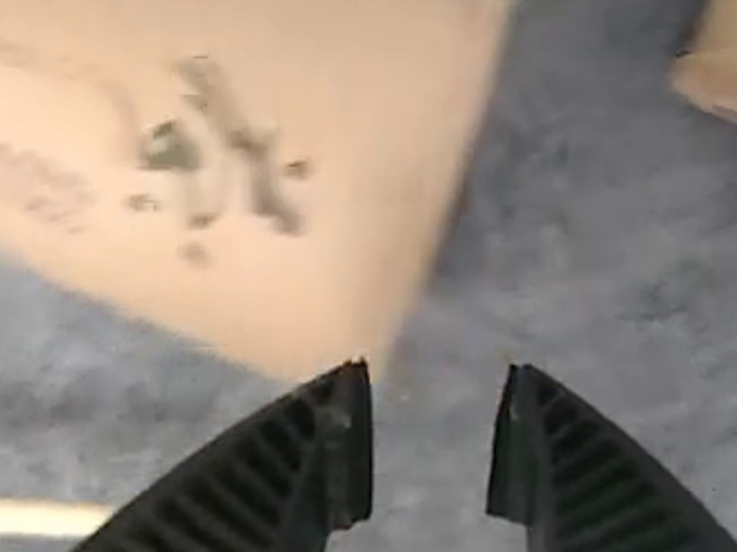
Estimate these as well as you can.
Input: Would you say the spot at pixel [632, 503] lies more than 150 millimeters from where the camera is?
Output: No.
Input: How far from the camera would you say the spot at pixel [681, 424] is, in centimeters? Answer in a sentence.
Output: Measured from the camera, the spot at pixel [681, 424] is 21.6 centimeters away.
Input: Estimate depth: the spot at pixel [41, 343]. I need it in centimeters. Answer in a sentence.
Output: Looking through the camera, the spot at pixel [41, 343] is about 20.4 centimeters away.
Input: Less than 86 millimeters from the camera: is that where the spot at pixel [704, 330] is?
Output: No.
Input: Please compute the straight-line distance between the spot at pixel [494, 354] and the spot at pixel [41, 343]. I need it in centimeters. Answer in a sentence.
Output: Taking depth into account, the spot at pixel [494, 354] and the spot at pixel [41, 343] are 9.0 centimeters apart.
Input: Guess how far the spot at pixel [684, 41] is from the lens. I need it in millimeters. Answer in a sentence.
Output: Relative to the camera, the spot at pixel [684, 41] sits at a depth of 196 millimeters.
